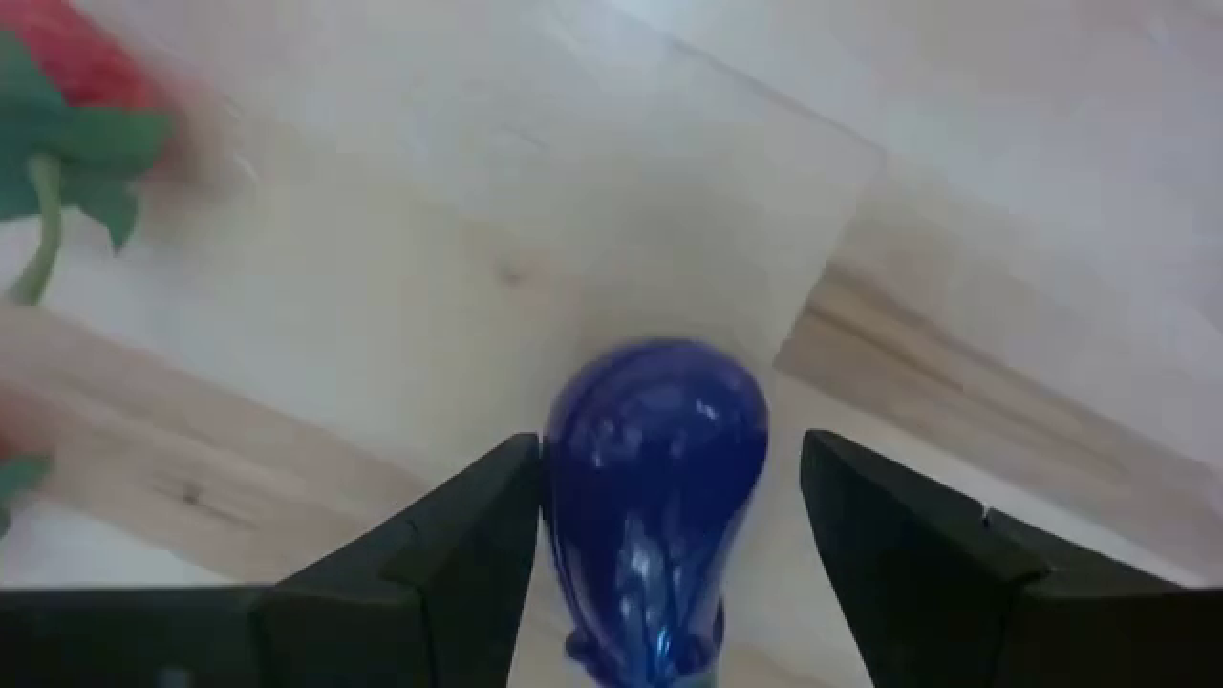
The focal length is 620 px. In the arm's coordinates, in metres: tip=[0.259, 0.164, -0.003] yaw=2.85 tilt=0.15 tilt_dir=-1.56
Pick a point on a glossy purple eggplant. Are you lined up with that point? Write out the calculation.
Glossy purple eggplant: pixel (656, 438)
Going straight down, the gripper lands at: (674, 453)
Offset right in the image: about -0.003 m
Offset up in the image: about 0.006 m
Image right, in the arm's axes = (cos(yaw), sin(yaw)) = (cos(2.85), sin(2.85)) = (-0.958, 0.287)
Image up, in the arm's axes = (-sin(yaw), cos(yaw)) = (-0.287, -0.958)
Move = offset right * image right + offset up * image up = -0.003 * (-0.958, 0.287) + 0.006 * (-0.287, -0.958) = (0.001, -0.007) m
Goal = tip + move = (0.259, 0.164) + (0.001, -0.007) = (0.260, 0.157) m
Length of the move = sqrt(0.001^2 + (-0.007)^2) = 0.007 m
Lined up (within 0.02 m)? 0.007 < 0.02, so yes
